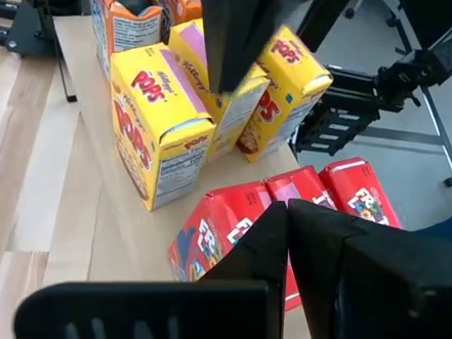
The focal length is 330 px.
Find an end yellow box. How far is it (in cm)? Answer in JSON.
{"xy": [164, 127], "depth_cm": 20.5}
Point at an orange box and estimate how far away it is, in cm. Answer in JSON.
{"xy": [127, 10], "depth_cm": 23.5}
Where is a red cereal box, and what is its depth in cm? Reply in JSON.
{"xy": [348, 178], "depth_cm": 22.8}
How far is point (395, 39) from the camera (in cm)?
253.3
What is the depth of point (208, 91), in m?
0.241
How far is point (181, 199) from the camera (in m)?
0.310
